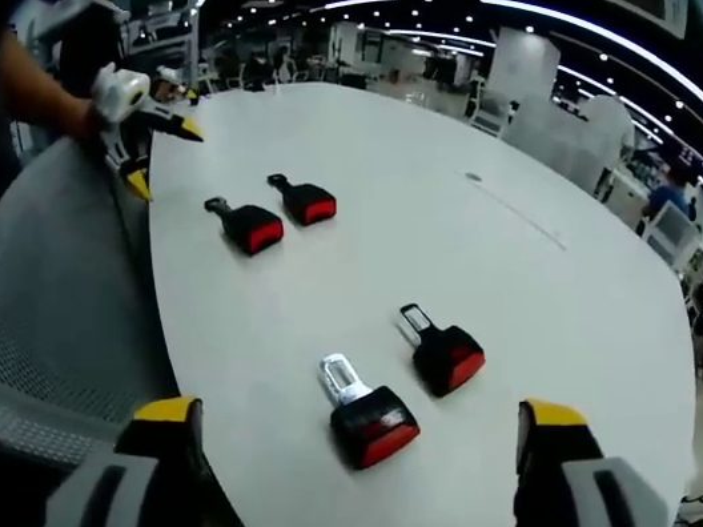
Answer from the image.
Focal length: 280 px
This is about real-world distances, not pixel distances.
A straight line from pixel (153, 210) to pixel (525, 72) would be 4901 mm long.
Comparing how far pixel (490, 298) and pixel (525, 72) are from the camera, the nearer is pixel (490, 298).
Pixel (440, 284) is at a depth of 302 mm.
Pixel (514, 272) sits 336 mm from the camera.
